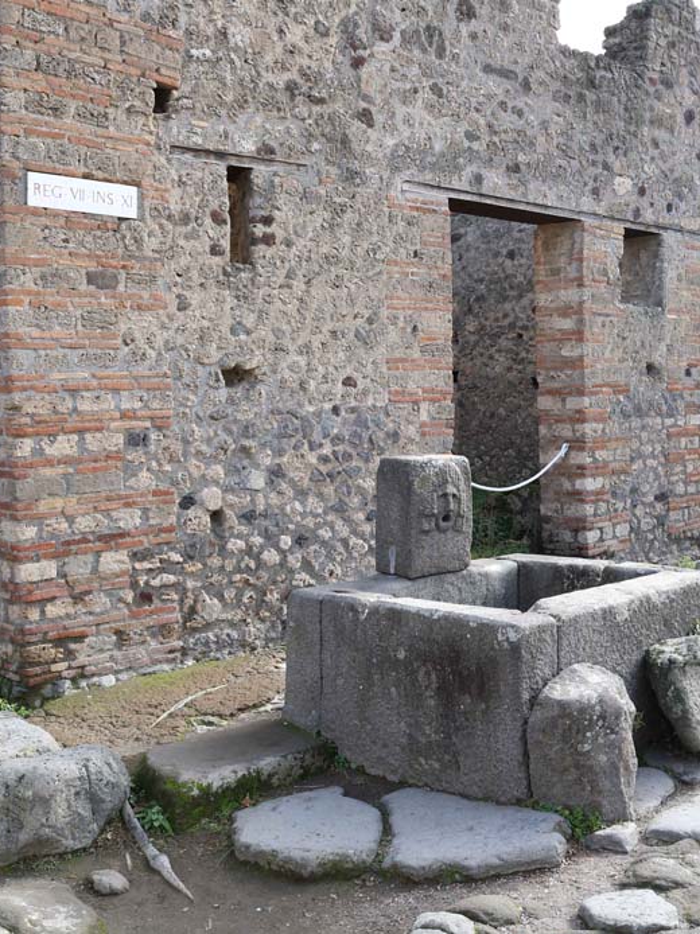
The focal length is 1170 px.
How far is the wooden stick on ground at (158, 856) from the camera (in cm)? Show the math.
Edge pixels: (123, 805), (190, 900)
Real span ~ 38.6 cm
Span in the image = sqrt((190 - 123)**2 + (900 - 805)**2) = 116 px
Distance from the camera = focal length * real span / span in the image = 1170 * 38.6 / 116 = 389.3 cm
